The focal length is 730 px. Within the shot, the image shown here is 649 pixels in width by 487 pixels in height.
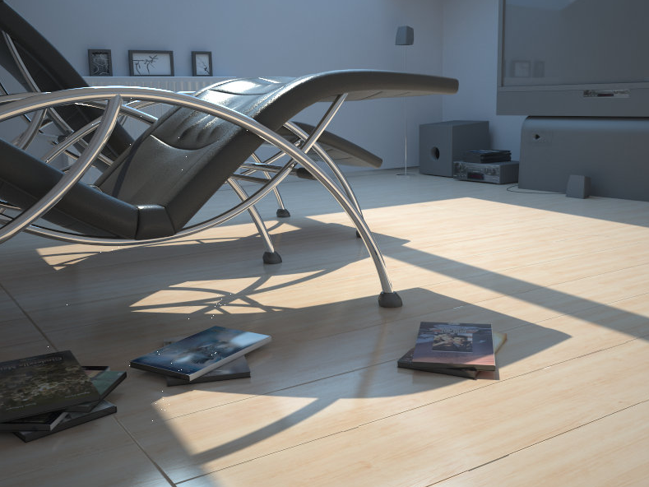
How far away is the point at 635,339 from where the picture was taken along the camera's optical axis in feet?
6.22

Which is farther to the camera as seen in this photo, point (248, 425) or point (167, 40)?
point (167, 40)

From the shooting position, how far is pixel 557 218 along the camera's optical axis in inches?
148

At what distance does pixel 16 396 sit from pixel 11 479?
241mm

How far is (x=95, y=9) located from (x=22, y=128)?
0.90 m

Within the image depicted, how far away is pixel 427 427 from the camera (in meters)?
1.42

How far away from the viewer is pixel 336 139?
10.7 feet

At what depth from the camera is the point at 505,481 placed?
1.21 meters

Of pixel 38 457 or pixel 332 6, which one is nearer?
pixel 38 457

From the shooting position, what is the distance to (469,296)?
91.9 inches

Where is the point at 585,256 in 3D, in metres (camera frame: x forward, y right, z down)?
(2.87, 1.03, 0.05)

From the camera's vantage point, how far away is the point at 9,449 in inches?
54.1

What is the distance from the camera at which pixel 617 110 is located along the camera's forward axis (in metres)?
4.38

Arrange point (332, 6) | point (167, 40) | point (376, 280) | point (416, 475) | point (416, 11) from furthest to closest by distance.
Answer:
1. point (416, 11)
2. point (332, 6)
3. point (167, 40)
4. point (376, 280)
5. point (416, 475)

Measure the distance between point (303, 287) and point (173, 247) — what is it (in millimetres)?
956

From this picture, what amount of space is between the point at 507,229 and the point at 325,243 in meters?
0.91

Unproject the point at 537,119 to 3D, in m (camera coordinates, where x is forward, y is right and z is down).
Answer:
(4.86, 1.43, -0.83)

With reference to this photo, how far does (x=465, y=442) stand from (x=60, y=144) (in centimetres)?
186

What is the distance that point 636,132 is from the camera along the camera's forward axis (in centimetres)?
428

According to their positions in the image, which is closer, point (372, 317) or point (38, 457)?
point (38, 457)

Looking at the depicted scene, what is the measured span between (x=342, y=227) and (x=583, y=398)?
219cm

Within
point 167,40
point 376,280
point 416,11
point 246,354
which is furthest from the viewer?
point 416,11

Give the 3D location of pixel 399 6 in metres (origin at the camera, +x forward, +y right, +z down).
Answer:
(5.97, 0.62, -1.95)
